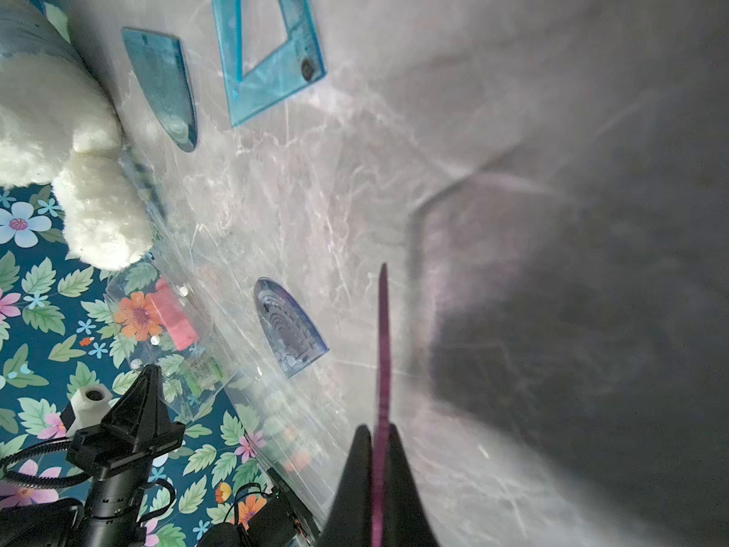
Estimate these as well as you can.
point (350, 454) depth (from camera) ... 8 centimeters.
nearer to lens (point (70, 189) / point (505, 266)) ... Point (505, 266).
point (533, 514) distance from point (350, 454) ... 6 centimeters.
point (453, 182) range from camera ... 6 centimeters.
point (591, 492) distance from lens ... 7 centimeters.
